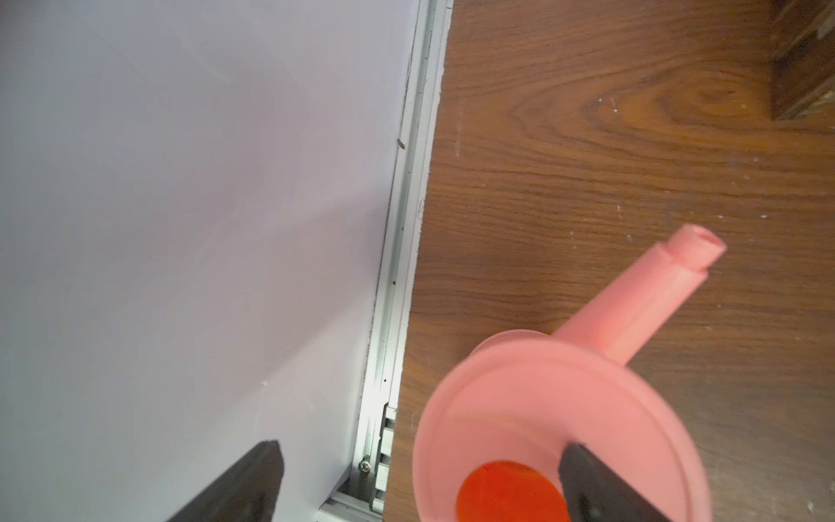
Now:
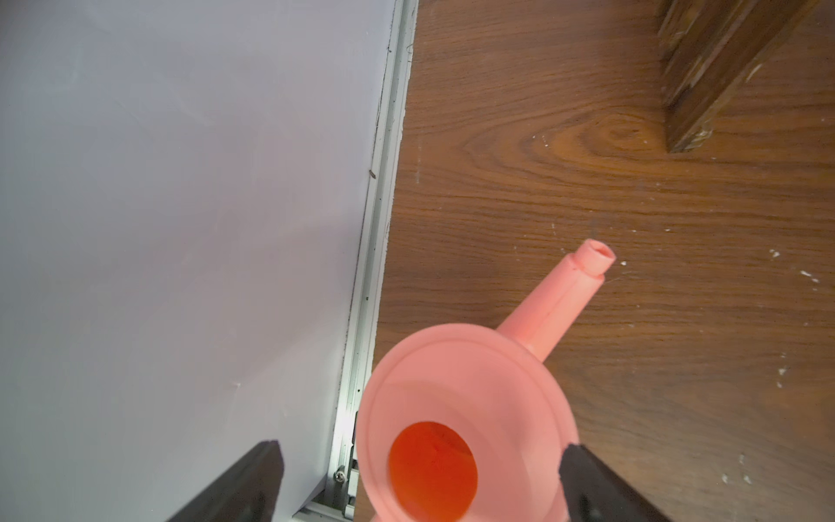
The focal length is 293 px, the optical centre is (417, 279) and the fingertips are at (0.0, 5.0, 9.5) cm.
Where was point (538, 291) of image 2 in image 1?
[616, 287]
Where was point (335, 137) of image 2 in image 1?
[363, 100]
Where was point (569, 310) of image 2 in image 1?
[660, 312]
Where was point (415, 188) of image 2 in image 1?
[454, 160]
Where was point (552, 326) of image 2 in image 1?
[637, 331]
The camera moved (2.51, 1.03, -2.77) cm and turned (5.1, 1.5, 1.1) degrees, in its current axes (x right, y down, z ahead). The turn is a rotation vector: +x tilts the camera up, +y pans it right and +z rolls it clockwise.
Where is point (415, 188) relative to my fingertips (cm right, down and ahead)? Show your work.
Match in image 1: (454, 160)
Lens distortion: small
With the camera's turn undone = (454, 160) rotated by (-5.1, -1.5, -1.1) degrees = (443, 189)
Disparity in x = 443 - 415 = 28 px
Pixels from centre = 443 - 417 = 26 px
Depth = (focal length * move right - pixels from centre * move ahead) / disparity = (293 * 2.51 - 26 * (-2.77)) / 28 = (735.43 - (-72.02)) / 28 = 807.45 / 28 = 28.8 cm
Right of the camera: about -0.2 cm
Down from the camera: about -8.4 cm
Offset = (right, down, depth) - fingertips = (-0.2, -8.4, 28.8) - (0.0, 5.0, 9.5) = (-0.2, -13.4, 19.3) cm
Would the fingertips close on that exact spot? no
